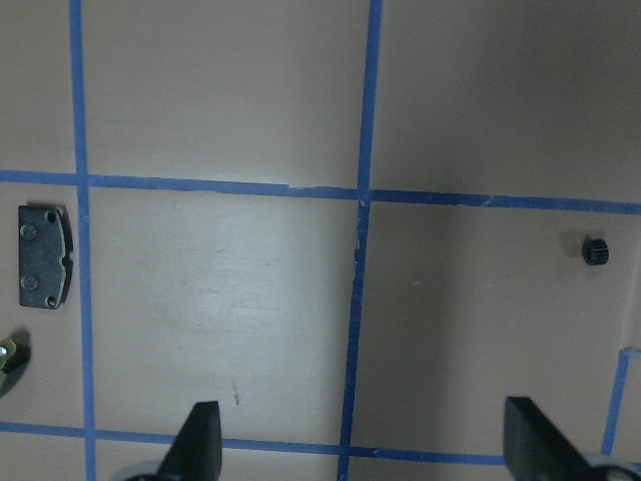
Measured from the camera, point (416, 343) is 0.415 metres away.
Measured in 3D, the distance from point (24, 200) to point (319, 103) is 0.267 metres.
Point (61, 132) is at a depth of 0.388 metres.
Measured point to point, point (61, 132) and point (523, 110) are 0.381 metres apart.
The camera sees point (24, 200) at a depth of 0.400 metres.
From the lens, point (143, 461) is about 0.443 metres away.
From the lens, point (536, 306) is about 0.405 metres away.
